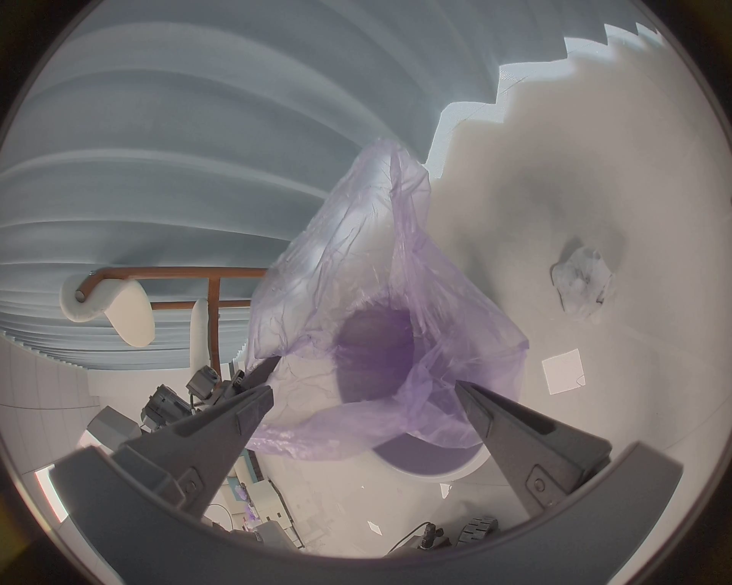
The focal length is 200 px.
Of the two, the surface at column 331, row 177 and the surface at column 224, row 162, the one nearest the camera is the surface at column 224, row 162.
The z-distance from the camera to the surface at column 477, row 193 is 34.1cm.
Compared with the surface at column 447, row 145, the surface at column 222, row 326 is farther from the lens by 67.7cm.
For the surface at column 201, row 397 versus the surface at column 518, row 226, the deeper object is the surface at column 518, row 226.
